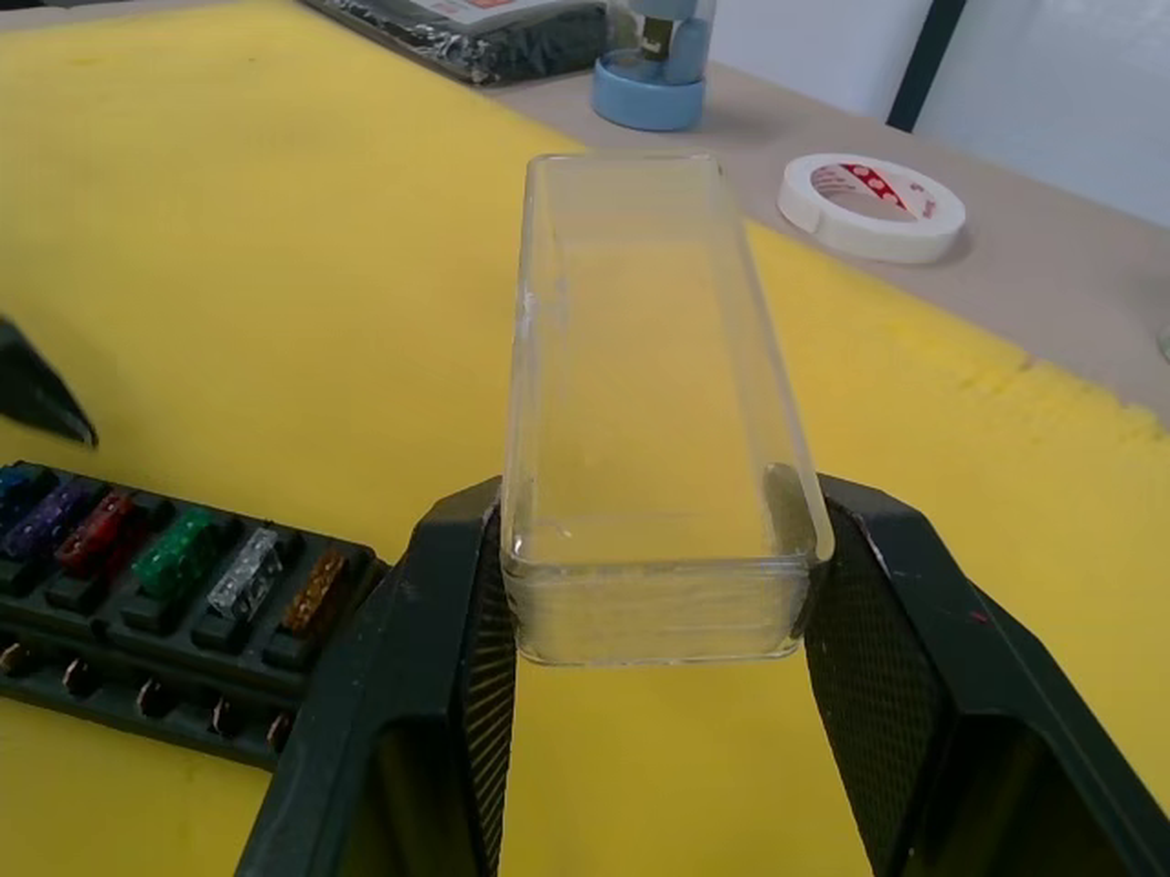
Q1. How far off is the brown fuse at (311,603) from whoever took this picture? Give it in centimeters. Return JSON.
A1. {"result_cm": 15.2}

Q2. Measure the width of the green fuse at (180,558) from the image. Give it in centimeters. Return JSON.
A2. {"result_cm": 1.2}

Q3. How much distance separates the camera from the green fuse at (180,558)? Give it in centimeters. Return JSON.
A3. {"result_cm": 15.3}

